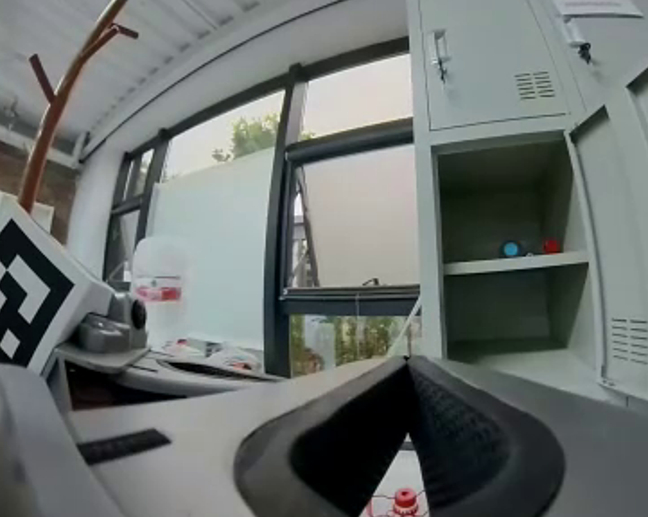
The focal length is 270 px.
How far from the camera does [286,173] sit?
1.558 metres

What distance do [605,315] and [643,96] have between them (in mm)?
317

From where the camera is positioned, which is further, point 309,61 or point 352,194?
point 309,61

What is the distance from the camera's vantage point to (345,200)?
147.2 centimetres

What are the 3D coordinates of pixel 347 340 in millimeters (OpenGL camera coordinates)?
(123, -479, -1592)

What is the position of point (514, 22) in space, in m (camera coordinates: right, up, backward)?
(0.363, 0.502, -0.345)

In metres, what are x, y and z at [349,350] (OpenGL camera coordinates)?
(0.130, -0.543, -1.585)

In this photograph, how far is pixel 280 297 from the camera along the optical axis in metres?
1.467

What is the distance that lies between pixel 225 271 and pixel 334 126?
3.740ft

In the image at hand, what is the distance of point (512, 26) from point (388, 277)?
1143mm

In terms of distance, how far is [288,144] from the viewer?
5.144 feet

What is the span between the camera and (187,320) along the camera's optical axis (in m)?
1.197

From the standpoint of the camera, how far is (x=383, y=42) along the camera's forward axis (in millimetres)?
1386

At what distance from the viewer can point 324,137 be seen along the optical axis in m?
1.449

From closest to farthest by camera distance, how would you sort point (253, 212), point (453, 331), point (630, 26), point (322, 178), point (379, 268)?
point (630, 26) → point (453, 331) → point (379, 268) → point (322, 178) → point (253, 212)

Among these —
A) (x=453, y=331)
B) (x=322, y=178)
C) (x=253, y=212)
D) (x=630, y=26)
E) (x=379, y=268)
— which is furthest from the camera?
(x=253, y=212)

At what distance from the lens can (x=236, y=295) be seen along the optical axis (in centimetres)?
173.9

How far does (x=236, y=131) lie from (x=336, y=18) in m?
1.120

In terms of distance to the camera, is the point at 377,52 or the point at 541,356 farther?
the point at 377,52

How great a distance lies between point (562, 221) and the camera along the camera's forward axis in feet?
1.385

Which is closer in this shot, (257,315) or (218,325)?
(257,315)

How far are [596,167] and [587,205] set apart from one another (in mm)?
62

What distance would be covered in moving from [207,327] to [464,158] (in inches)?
74.26
